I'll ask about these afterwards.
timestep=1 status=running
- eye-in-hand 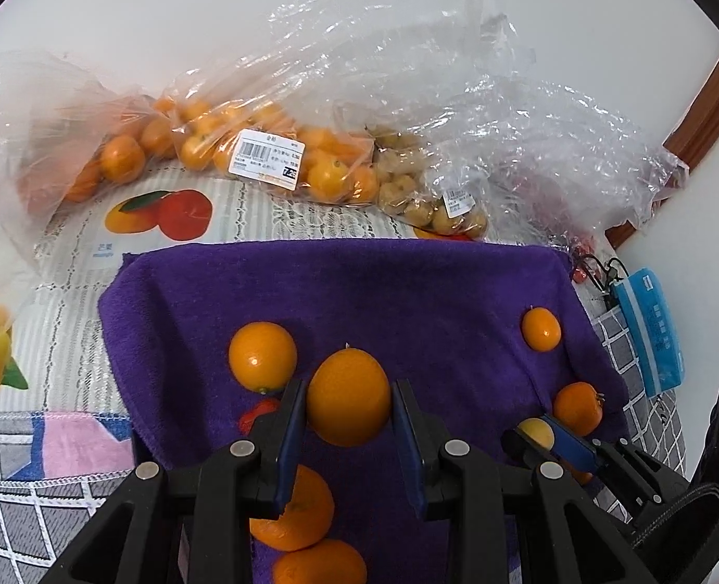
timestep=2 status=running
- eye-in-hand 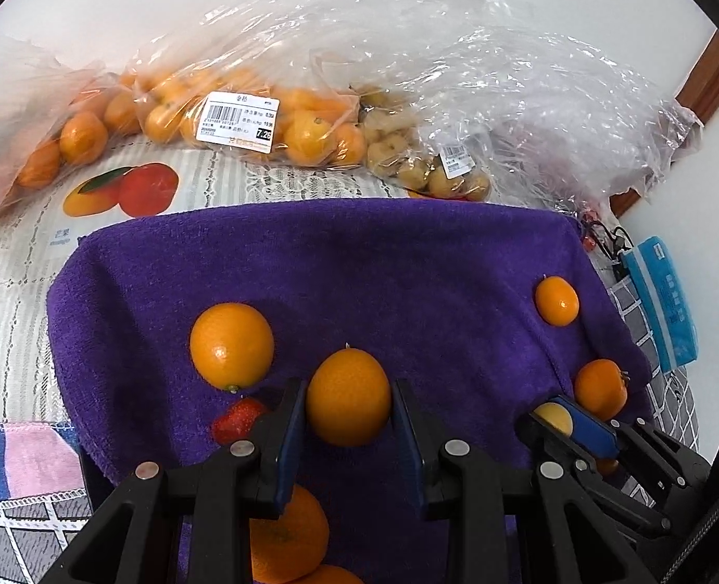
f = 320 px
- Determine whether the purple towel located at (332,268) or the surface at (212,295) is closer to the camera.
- the surface at (212,295)
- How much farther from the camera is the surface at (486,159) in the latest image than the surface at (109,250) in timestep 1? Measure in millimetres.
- 61 millimeters
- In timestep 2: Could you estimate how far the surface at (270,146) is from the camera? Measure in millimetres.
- roughly 185 millimeters
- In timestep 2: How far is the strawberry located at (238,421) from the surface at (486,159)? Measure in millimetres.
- roughly 246 millimeters
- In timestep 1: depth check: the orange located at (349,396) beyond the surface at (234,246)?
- no
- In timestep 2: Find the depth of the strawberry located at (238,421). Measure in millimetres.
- roughly 101 millimeters
